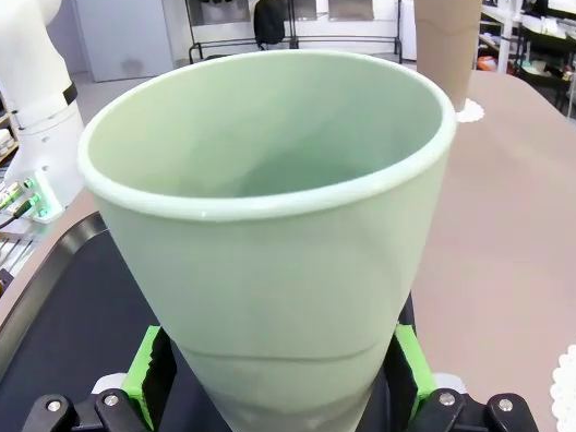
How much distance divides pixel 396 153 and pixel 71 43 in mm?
4765

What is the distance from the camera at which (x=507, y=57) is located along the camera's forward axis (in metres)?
2.25

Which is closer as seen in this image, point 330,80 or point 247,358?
point 247,358

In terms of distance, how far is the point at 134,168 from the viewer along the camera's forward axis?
0.312ft

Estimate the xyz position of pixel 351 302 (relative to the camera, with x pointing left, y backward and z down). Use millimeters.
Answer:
(-11, -68, 15)

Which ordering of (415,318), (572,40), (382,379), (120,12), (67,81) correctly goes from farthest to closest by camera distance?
(120,12), (572,40), (67,81), (415,318), (382,379)

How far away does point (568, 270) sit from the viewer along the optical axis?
0.24m

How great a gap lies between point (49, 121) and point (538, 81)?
2617 mm

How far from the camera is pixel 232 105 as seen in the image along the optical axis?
0.11 metres

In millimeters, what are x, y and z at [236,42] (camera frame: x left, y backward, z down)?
(518, -3772, -1793)

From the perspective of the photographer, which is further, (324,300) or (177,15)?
(177,15)

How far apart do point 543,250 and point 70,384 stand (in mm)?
343

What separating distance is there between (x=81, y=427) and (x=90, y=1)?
4201 mm

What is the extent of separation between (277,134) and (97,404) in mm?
94

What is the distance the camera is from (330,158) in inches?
4.69

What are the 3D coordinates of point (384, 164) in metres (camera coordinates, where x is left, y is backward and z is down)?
(-0.026, -0.105, -0.014)

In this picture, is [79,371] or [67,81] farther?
[67,81]

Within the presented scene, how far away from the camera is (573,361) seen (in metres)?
0.18

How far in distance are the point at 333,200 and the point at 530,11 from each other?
339.9cm

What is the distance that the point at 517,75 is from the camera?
2.19 metres

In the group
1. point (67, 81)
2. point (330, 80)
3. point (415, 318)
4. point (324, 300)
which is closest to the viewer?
point (324, 300)

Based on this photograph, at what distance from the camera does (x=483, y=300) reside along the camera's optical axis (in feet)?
0.76

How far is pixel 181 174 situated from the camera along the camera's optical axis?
0.369 ft
